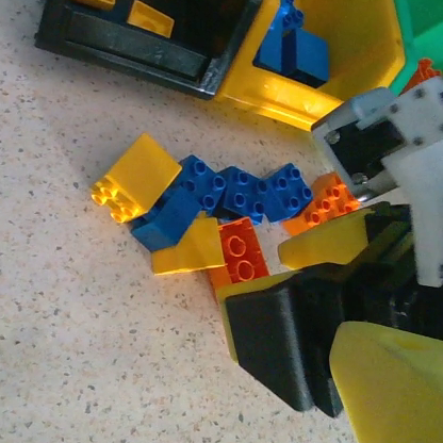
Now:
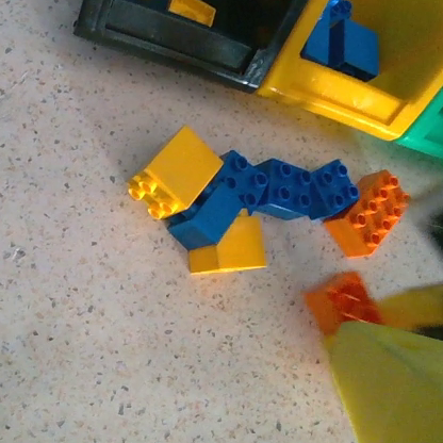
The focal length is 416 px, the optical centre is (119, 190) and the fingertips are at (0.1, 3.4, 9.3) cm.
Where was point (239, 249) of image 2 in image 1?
[199, 250]
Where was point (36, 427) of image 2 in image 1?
[4, 429]
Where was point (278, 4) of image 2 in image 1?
[230, 16]
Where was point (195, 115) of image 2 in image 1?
[156, 122]
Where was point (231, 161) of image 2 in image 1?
[190, 165]
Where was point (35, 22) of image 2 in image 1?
out of view
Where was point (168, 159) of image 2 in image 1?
[128, 165]
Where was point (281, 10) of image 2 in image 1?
[233, 21]
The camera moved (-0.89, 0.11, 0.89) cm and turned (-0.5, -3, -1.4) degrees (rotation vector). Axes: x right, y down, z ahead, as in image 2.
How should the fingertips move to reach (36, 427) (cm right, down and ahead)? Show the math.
Match in image 1: (4, 429)
Lens distortion: small
Corrected for the turn = (4, 429) rotated by (0.5, 3, 1.4) degrees = (22, 419)
Disparity in x = 22 − 36 = -14 px
Pixels from centre = 22 − 119 = -97 px
Depth = (focal length × move right − pixels from centre × move ahead) ÷ disparity = (416 × (-0.89) − (-97) × 0.89) ÷ (-14) = (-370.24 − (-86.33)) ÷ (-14) = -283.91 ÷ (-14) = 20.3 cm
Right of the camera = (x − centre x) × depth ÷ focal length = (36 − 119) × 20.3 ÷ 416 = -4.1 cm
Down from the camera = (y − centre y) × depth ÷ focal length = (427 − 190) × 20.3 ÷ 416 = 11.6 cm
From the fingertips = (right, down, depth) − fingertips = (-4.1, 11.6, 20.3) − (0.1, 3.4, 9.3) = (-4.2, 8.2, 11.0) cm
Between the fingers? no
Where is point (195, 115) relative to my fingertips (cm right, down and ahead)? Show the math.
Match in image 1: (156, 122)
Lens distortion: small
Corrected for the turn = (156, 122) rotated by (0.5, 3, 1.4) degrees = (180, 119)
Disparity in x = 180 − 195 = -15 px
Pixels from centre = 180 − 119 = 61 px
Depth = (focal length × move right − pixels from centre × move ahead) ÷ disparity = (416 × (-0.89) − 61 × 0.89) ÷ (-15) = (-370.24 − 54.29) ÷ (-15) = -424.53 ÷ (-15) = 28.3 cm
Right of the camera = (x − centre x) × depth ÷ focal length = (195 − 119) × 28.3 ÷ 416 = 5.2 cm
Down from the camera = (y − centre y) × depth ÷ focal length = (115 − 190) × 28.3 ÷ 416 = -5.1 cm
From the fingertips = (right, down, depth) − fingertips = (5.2, -5.1, 28.3) − (0.1, 3.4, 9.3) = (5.1, -8.5, 19.0) cm
Between the fingers? no
